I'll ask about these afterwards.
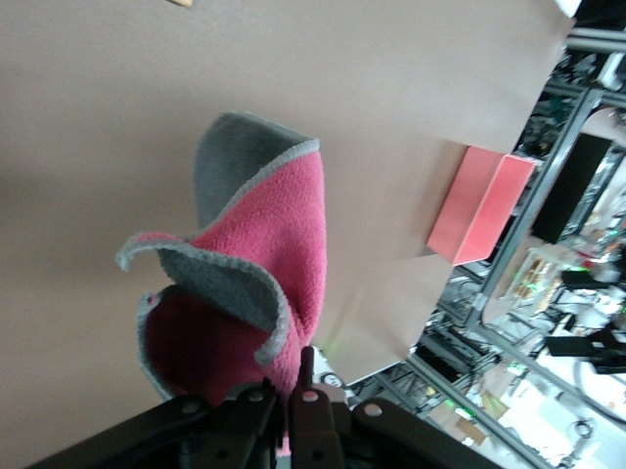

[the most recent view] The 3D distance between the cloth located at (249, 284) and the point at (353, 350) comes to 1047 millimeters.
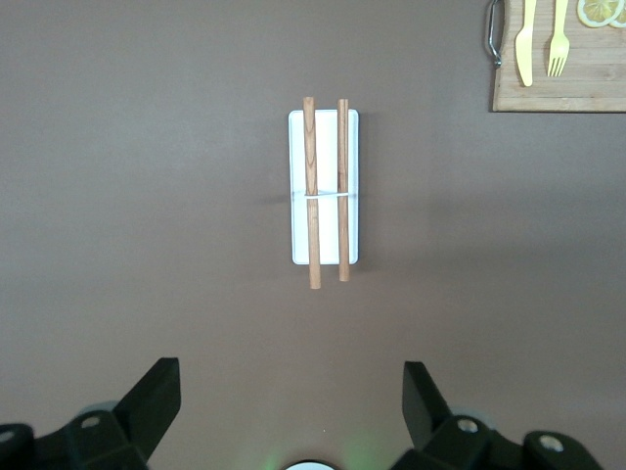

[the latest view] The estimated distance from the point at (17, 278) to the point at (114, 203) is 222 millimeters.
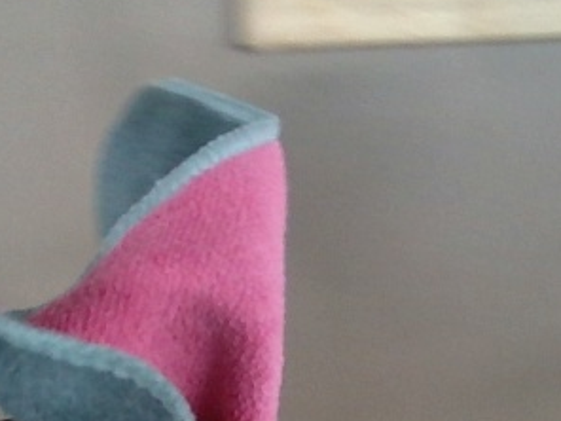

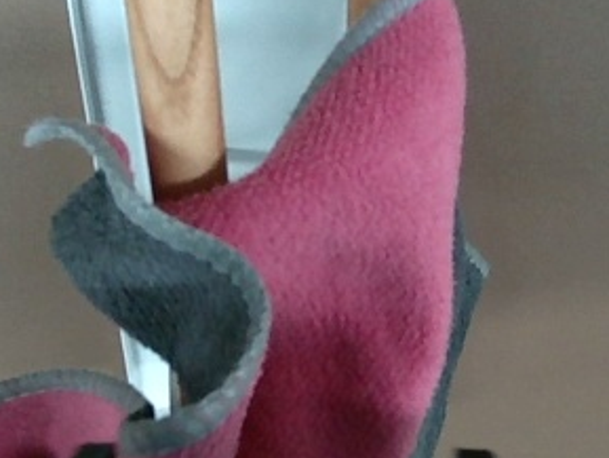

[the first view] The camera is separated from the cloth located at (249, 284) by 131 millimeters.
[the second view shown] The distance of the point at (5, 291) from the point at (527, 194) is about 890 millimeters.
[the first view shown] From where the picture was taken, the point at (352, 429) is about 109 millimeters away.
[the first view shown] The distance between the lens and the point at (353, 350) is 1120 millimeters.
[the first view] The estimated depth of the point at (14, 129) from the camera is 372 millimeters.
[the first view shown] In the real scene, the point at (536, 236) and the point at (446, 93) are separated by 1291 millimeters, point to point.
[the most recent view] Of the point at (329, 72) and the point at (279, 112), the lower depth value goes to the point at (329, 72).
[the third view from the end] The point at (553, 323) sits 640 millimeters from the camera.
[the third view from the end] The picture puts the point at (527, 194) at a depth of 599 millimeters.
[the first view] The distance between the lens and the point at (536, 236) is 1816 millimeters.
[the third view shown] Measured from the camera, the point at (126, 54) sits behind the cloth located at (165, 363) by 287 millimeters.
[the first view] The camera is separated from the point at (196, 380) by 142 millimeters.
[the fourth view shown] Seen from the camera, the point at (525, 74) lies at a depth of 291 millimeters.
